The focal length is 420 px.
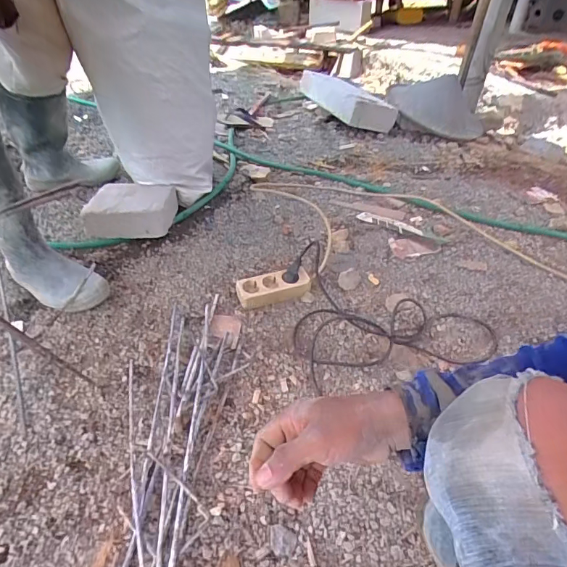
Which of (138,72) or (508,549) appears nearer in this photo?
(508,549)

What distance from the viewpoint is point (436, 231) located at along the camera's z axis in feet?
3.85

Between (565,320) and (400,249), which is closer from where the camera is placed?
(565,320)

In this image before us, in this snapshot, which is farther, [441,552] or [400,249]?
[400,249]

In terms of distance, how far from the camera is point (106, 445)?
64.1 cm

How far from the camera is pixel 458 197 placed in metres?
1.35

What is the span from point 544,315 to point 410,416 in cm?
72.7

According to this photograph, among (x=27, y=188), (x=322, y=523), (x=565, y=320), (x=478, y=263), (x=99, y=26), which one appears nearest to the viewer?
(x=322, y=523)

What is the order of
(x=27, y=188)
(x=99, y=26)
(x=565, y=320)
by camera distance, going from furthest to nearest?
(x=27, y=188), (x=565, y=320), (x=99, y=26)

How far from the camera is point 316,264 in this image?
1.06 meters

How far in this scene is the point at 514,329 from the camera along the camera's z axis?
87.3 centimetres

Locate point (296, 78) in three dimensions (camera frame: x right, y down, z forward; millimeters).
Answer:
(77, -1245, 2567)

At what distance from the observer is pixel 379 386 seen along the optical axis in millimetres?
744

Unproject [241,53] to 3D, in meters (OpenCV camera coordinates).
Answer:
(-0.251, -1.388, 2.545)

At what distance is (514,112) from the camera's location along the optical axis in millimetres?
2323

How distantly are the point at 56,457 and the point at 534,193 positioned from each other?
1.51 meters

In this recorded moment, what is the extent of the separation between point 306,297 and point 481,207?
2.395 ft

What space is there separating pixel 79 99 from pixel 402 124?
135.6 cm

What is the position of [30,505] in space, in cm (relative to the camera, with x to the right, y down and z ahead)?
(-34.1, 29.9, 57.0)

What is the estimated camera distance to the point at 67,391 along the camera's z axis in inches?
27.99

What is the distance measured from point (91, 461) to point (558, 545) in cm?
60.2

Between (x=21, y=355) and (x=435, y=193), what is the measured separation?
1.20 metres

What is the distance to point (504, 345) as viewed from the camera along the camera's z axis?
837 mm
